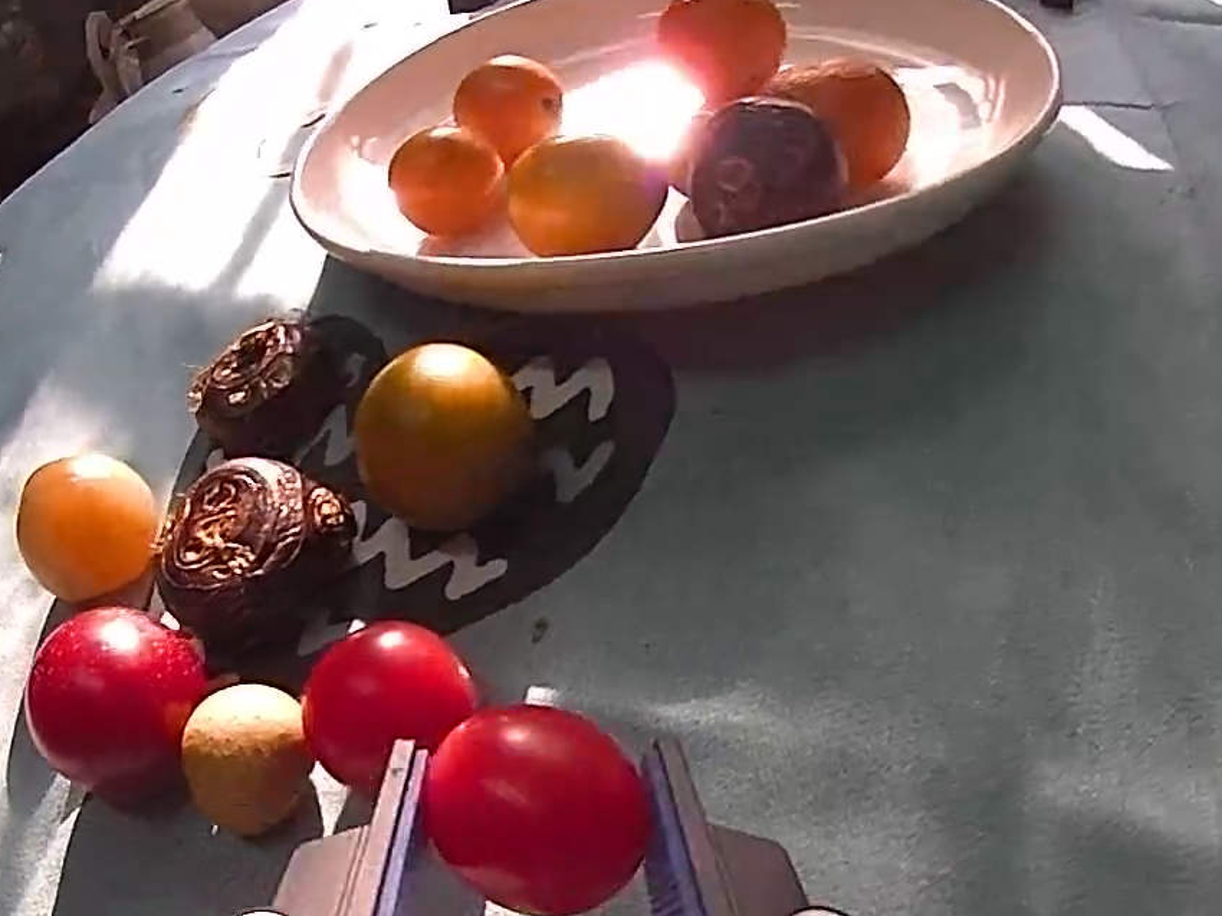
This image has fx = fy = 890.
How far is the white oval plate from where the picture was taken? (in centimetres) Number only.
25.3
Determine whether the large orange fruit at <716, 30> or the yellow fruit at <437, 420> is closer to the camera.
yellow fruit
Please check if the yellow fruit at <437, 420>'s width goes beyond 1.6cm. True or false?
True
